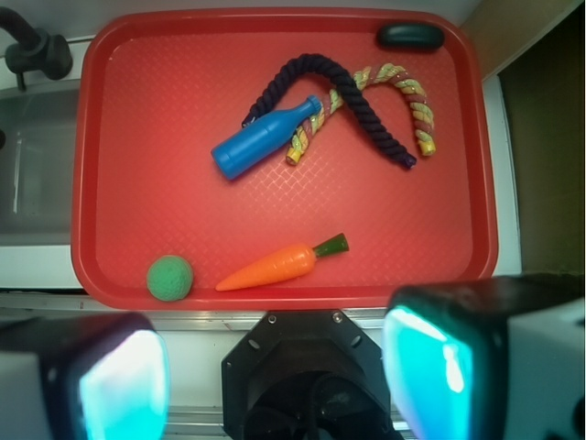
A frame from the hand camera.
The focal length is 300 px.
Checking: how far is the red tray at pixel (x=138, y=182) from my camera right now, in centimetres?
around 28.1 centimetres
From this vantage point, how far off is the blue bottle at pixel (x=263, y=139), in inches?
around 10.2 inches
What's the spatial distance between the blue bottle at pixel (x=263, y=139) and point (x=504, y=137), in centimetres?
around 25.9 centimetres
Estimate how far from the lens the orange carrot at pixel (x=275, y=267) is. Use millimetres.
around 261 millimetres
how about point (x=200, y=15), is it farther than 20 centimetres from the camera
yep
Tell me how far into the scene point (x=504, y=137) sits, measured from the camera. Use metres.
around 0.304 metres
